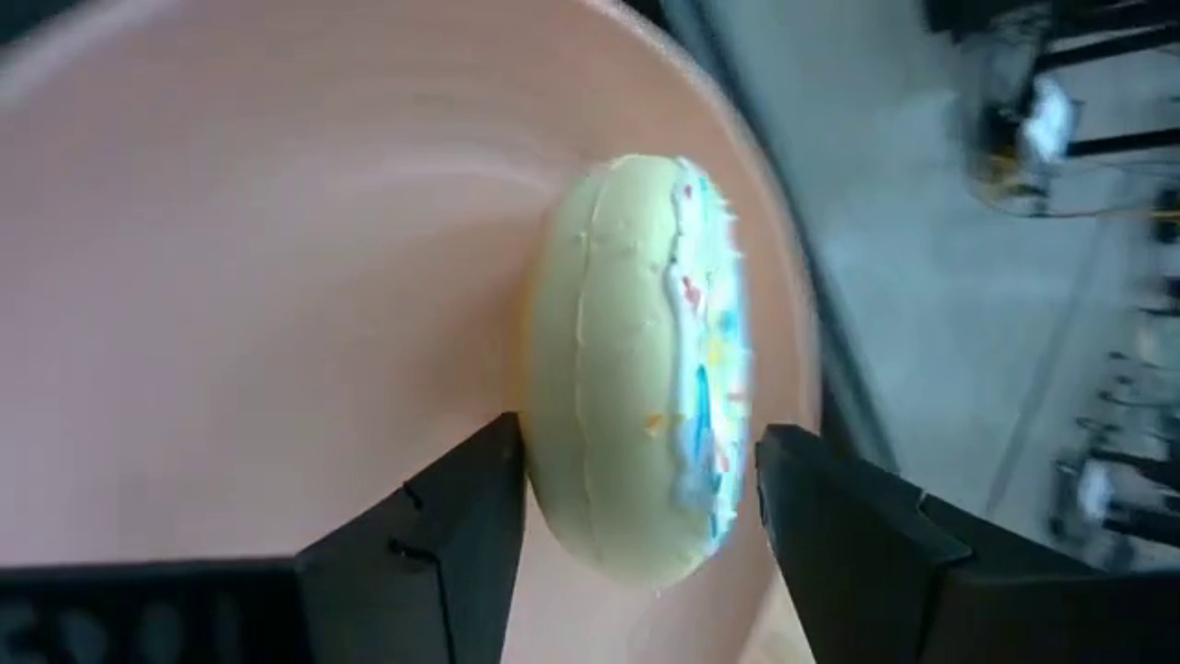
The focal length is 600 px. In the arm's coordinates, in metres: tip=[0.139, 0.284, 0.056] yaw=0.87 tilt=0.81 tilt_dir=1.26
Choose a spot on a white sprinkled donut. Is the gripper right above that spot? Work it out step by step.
White sprinkled donut: pixel (635, 386)
Where the gripper would land: (649, 442)
Gap right in the image ≈ -0.015 m
Gap up in the image ≈ 0.013 m
Image right, in the arm's axes = (cos(yaw), sin(yaw)) = (cos(0.87), sin(0.87)) = (0.645, 0.764)
Image up, in the arm's axes = (-sin(yaw), cos(yaw)) = (-0.764, 0.645)
Move = gap right · image right + gap up · image up = -0.015 · (0.645, 0.764) + 0.013 · (-0.764, 0.645) = (-0.020, -0.003) m
Goal = tip + move = (0.139, 0.284) + (-0.020, -0.003) = (0.119, 0.281) m
Length of the move = √((-0.020)² + (-0.003)²) = 0.02022 m
Lined up (within 0.02 m)? 0.02022 ≥ 0.02, so no
